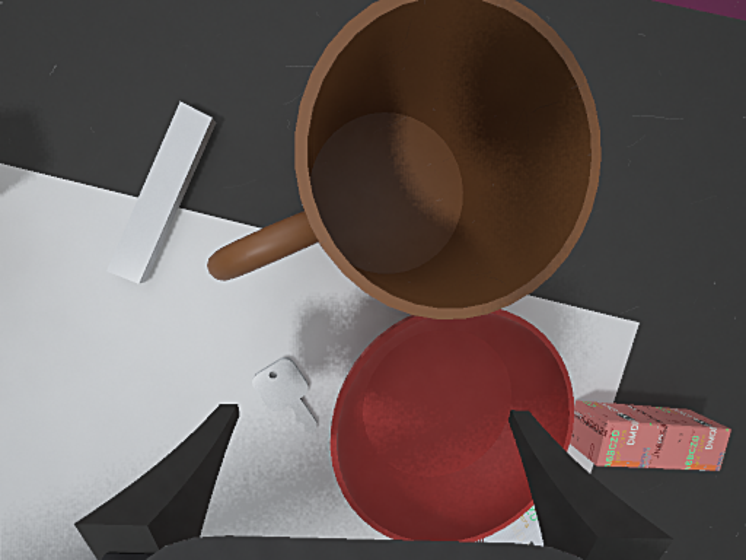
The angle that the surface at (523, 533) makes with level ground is 18 degrees.
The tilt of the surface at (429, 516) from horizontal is 62 degrees.
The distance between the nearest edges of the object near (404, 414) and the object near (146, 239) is 10 centimetres.
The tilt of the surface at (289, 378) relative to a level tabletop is 0 degrees.
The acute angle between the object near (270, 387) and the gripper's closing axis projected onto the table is 59 degrees.
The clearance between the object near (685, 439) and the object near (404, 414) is 3 centimetres.
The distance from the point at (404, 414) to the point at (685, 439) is 16 centimetres.
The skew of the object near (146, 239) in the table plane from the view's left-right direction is 64 degrees.
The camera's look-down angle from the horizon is 77 degrees.
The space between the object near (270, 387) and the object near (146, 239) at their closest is 7 centimetres.
